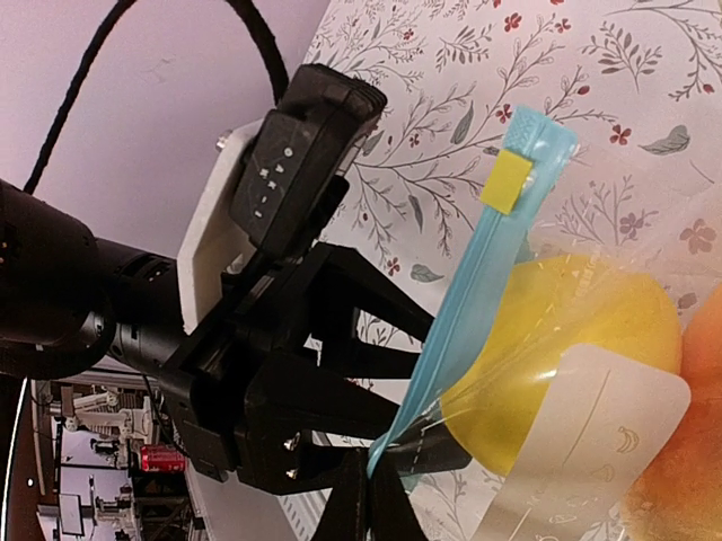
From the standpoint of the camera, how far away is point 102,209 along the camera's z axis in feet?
1.731

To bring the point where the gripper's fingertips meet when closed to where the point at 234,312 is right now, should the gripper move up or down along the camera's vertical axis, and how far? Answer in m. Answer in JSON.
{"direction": "up", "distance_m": 0.037}

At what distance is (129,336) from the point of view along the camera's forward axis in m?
0.139

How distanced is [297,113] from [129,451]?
3.770 meters

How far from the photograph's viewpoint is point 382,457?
0.085 m

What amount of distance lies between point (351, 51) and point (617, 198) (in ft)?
1.199

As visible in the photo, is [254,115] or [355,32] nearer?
[355,32]

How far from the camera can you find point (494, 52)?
239 millimetres

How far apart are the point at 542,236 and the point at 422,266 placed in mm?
95

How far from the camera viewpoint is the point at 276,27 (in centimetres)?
53.5

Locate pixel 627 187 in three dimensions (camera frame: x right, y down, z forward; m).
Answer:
(0.133, -0.041, 0.159)

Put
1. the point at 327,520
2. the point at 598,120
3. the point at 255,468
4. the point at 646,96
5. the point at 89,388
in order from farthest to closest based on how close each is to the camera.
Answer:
the point at 89,388 → the point at 598,120 → the point at 646,96 → the point at 255,468 → the point at 327,520

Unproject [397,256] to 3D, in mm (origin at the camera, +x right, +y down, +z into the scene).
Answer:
(27, -9, 294)

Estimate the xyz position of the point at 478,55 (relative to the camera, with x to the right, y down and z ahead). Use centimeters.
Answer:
(8.8, -16.1, 25.2)

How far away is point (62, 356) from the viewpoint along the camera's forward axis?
122 mm

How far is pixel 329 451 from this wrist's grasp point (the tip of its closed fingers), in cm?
4.9

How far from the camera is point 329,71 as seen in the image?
0.303 feet

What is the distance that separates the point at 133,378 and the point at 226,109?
54.2 cm

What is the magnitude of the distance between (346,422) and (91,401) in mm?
1343

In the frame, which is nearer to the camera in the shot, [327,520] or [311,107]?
[327,520]

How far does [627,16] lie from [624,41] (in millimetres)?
19

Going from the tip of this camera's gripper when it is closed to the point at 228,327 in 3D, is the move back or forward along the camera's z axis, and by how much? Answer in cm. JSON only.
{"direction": "forward", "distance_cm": 3.2}

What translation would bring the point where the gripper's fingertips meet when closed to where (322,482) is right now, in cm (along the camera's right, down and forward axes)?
(-1.7, 2.9, 3.7)

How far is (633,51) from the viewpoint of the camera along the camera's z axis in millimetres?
155

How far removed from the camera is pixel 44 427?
66.4cm

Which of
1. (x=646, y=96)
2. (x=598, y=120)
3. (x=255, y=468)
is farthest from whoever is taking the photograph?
(x=598, y=120)

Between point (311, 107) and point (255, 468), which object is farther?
point (255, 468)
